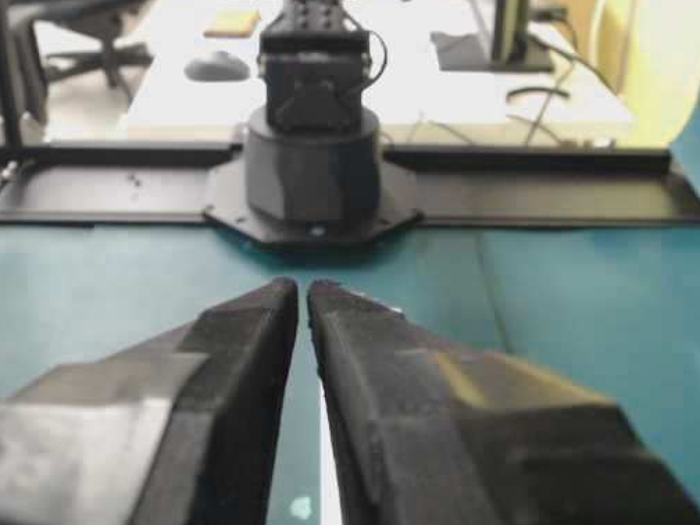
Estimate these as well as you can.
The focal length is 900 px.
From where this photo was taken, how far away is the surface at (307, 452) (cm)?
56.9 cm.
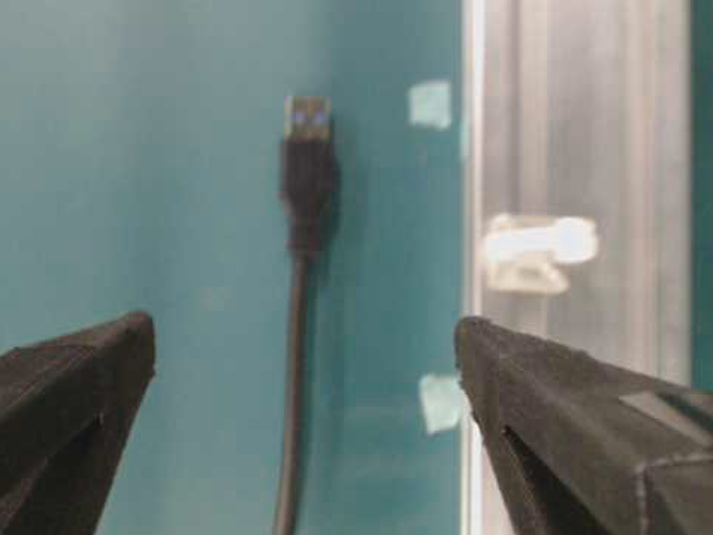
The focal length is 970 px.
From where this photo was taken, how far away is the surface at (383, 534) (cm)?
29.2 cm.
